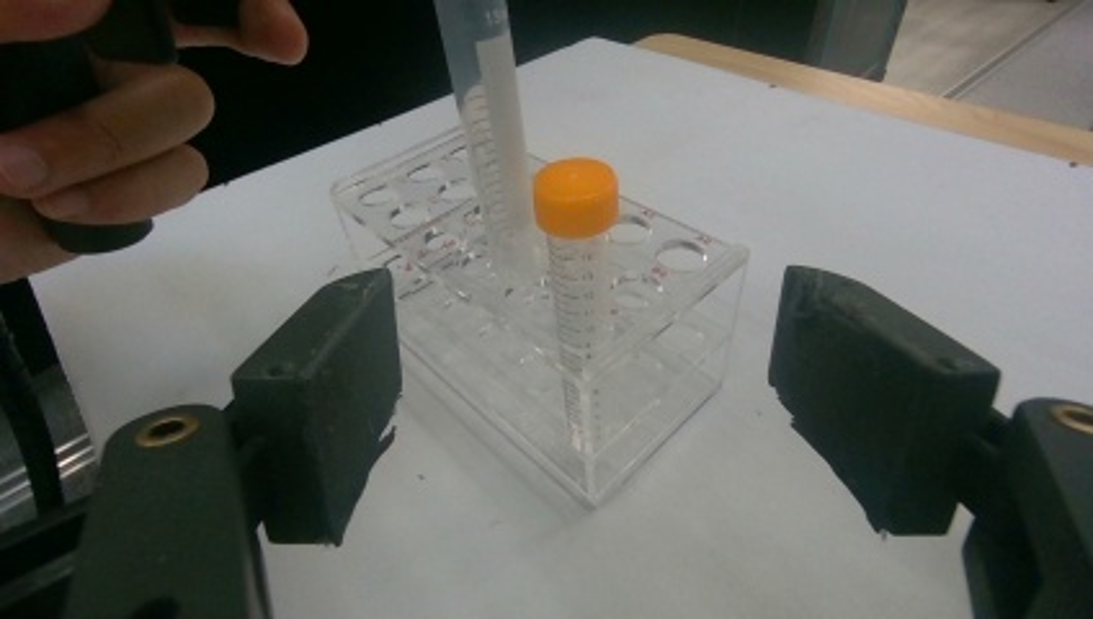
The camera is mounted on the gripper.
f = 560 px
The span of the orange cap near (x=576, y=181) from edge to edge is 19 mm.
